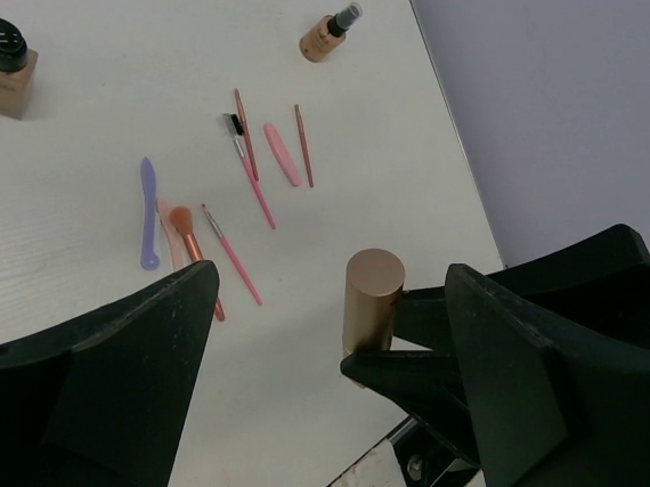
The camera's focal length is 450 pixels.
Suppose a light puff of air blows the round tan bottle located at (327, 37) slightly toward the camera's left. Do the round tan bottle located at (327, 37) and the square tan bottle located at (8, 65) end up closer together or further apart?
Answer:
Closer together
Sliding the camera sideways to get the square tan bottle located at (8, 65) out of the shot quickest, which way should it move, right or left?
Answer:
Right
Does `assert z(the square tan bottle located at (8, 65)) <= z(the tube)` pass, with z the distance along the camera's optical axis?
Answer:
No
